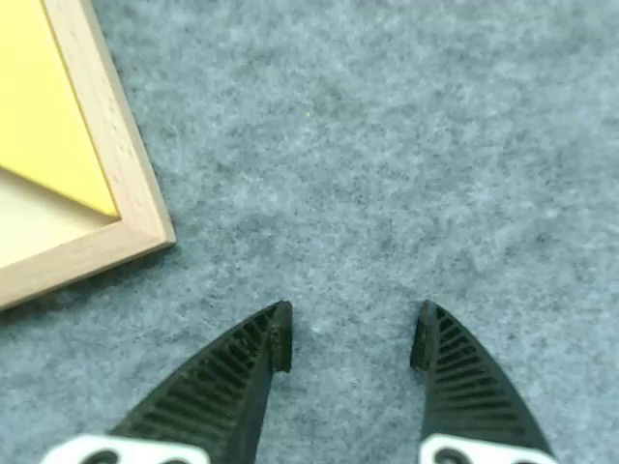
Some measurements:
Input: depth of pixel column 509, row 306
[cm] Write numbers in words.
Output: Twelve centimetres.
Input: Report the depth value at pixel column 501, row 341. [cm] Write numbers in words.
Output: Twelve centimetres.
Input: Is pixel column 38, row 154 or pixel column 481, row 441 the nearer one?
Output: Pixel column 481, row 441.
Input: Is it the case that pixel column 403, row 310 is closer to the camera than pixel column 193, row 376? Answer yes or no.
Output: No.
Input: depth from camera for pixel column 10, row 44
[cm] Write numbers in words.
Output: Twelve centimetres.
